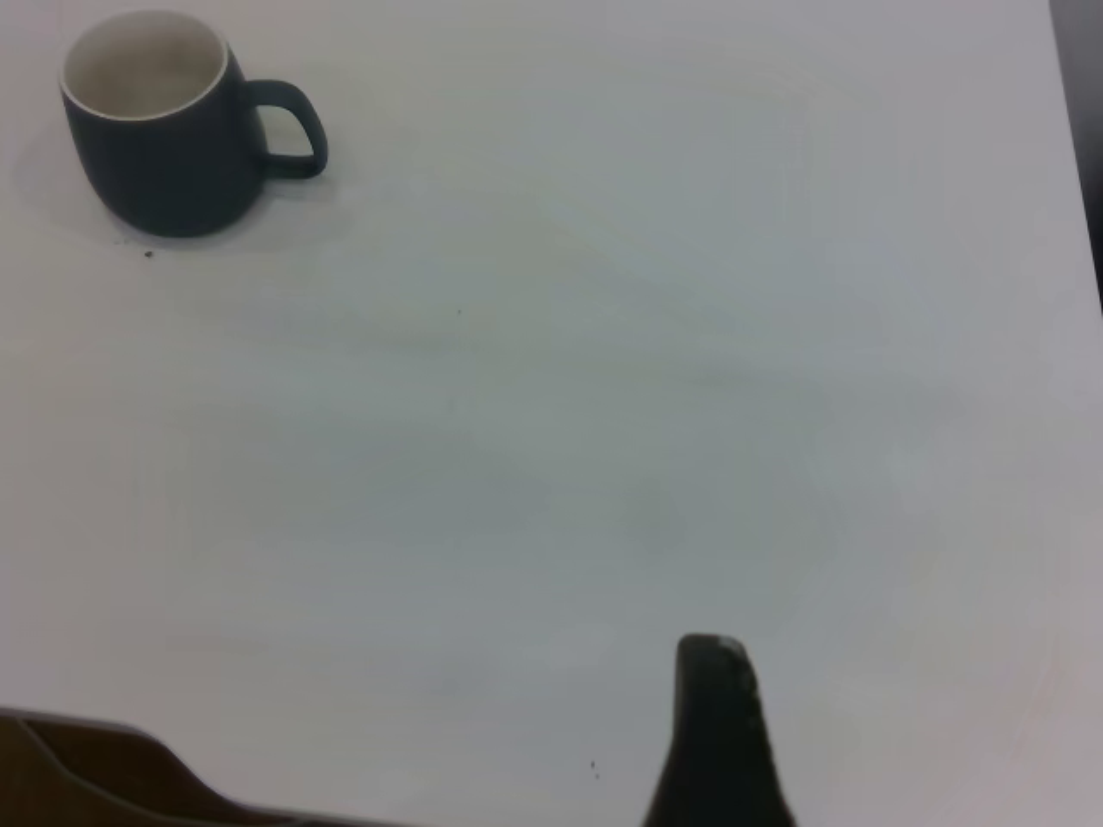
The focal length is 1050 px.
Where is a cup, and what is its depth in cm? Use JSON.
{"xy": [169, 123], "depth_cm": 50.0}
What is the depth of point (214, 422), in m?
0.525
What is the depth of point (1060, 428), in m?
0.536
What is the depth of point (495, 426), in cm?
52.8
